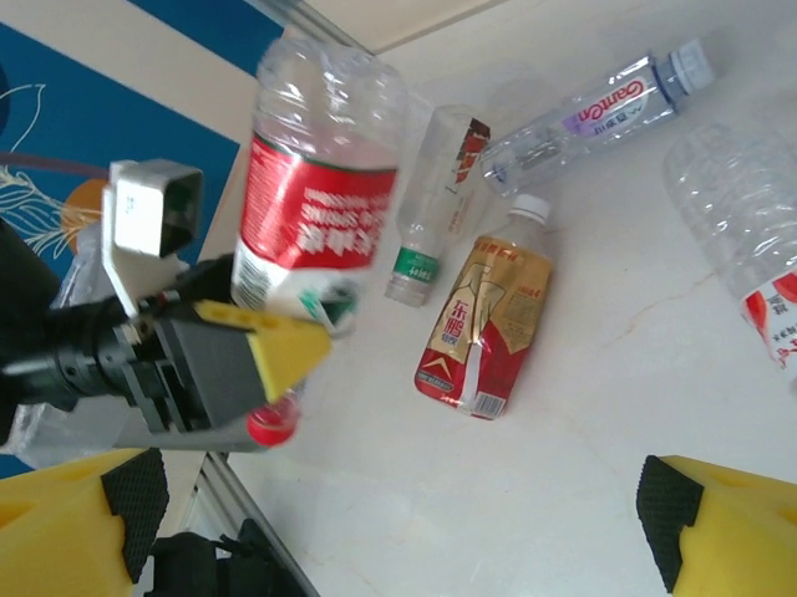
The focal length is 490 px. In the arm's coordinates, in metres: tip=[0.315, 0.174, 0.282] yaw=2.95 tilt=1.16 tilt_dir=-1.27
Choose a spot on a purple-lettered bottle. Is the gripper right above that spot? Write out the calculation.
Purple-lettered bottle: at (640, 96)
Going straight down, the gripper lands at: (775, 522)
Error right in the picture ≈ 0.010 m (as if seen from straight overhead; perspective puts the point's pixel left of the landing spot)
Error up in the picture ≈ 0.270 m
Picture right, in the arm's axes = (cos(yaw), sin(yaw)) = (cos(2.95), sin(2.95)) = (-0.982, 0.190)
Picture up, in the arm's axes = (-sin(yaw), cos(yaw)) = (-0.190, -0.982)
Move = error right * picture right + error up * picture up = 0.010 * (-0.982, 0.190) + 0.270 * (-0.190, -0.982) = (-0.061, -0.263) m
New position = tip + move = (0.315, 0.174) + (-0.061, -0.263) = (0.254, -0.089) m
Length of the move = sqrt((-0.061)^2 + (-0.263)^2) = 0.270 m
Lined up (within 0.02 m)? 0.270 >= 0.02, so no
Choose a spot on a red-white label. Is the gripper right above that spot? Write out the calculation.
Red-white label: at (314, 214)
Going straight down, the gripper lands at: (775, 522)
Error right in the picture ≈ -0.077 m
Error up in the picture ≈ 0.112 m
Picture right, in the arm's axes = (cos(yaw), sin(yaw)) = (cos(2.95), sin(2.95)) = (-0.982, 0.190)
Picture up, in the arm's axes = (-sin(yaw), cos(yaw)) = (-0.190, -0.982)
Move = error right * picture right + error up * picture up = -0.077 * (-0.982, 0.190) + 0.112 * (-0.190, -0.982) = (0.054, -0.125) m
New position = tip + move = (0.315, 0.174) + (0.054, -0.125) = (0.369, 0.049) m
Length of the move = sqrt(0.054^2 + (-0.125)^2) = 0.136 m
Lined up (within 0.02 m)? 0.136 >= 0.02, so no
